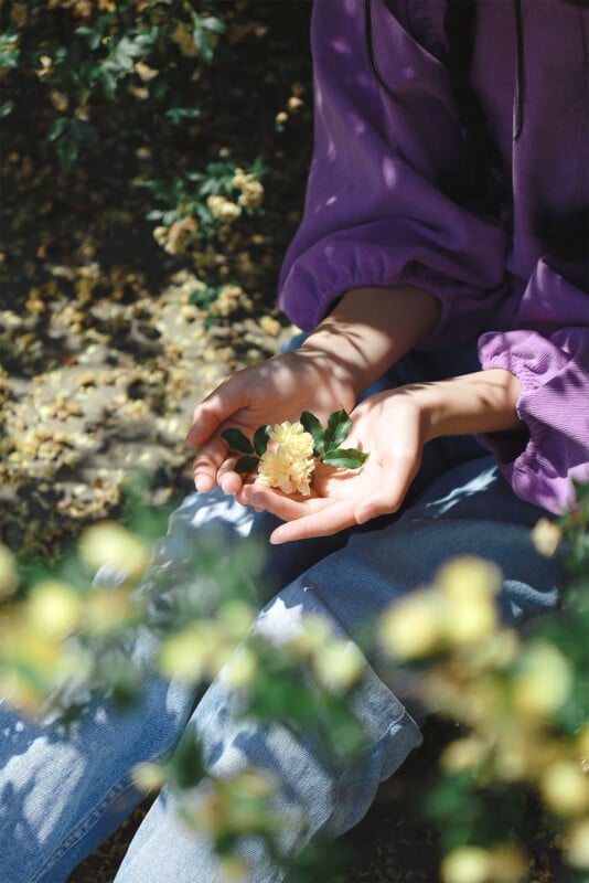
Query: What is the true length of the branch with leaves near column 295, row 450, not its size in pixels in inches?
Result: 3.9
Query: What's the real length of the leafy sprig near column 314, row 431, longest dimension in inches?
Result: 4.0
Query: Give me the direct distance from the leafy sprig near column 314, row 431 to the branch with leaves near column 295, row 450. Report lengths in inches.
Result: 1.2
